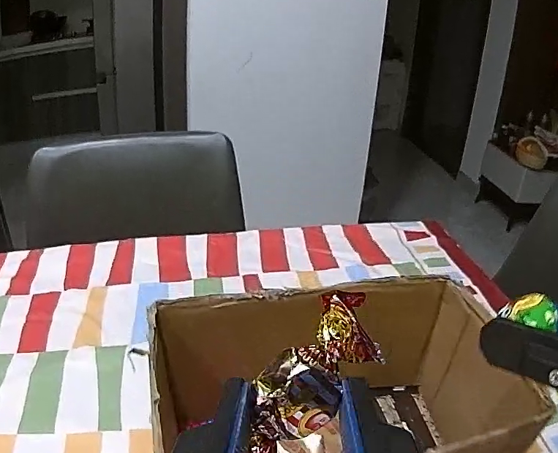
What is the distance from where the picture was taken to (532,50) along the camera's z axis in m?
2.10

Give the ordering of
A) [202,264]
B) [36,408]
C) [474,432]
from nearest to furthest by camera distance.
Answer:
[474,432] < [36,408] < [202,264]

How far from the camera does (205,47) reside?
1.21 m

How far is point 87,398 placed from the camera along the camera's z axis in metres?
0.38

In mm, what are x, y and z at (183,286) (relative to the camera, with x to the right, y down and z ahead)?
(-118, 73, 546)

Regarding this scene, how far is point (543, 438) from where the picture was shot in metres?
0.35

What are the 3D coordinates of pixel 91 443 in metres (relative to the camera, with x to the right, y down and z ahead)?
(-0.169, 0.187, 0.340)

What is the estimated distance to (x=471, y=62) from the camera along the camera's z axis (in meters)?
2.56

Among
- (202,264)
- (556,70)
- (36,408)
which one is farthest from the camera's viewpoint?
(556,70)

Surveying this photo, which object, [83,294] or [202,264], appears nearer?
[83,294]

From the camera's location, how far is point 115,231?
2.328 feet

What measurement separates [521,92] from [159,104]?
6.594 ft

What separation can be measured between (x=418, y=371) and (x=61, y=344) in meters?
0.37

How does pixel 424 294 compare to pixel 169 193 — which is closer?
pixel 424 294

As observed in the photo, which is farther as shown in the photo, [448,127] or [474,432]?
[448,127]

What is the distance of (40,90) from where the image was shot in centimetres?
286.8

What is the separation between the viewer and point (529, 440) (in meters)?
0.22

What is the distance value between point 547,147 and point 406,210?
34.23 inches

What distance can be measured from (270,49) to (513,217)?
1.74 metres

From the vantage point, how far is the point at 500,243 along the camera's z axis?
6.956 feet

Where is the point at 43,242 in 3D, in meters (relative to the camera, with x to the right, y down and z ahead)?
(-0.396, 0.019, 0.683)

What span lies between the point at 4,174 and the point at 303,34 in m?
2.33

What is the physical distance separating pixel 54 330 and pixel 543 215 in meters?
0.85
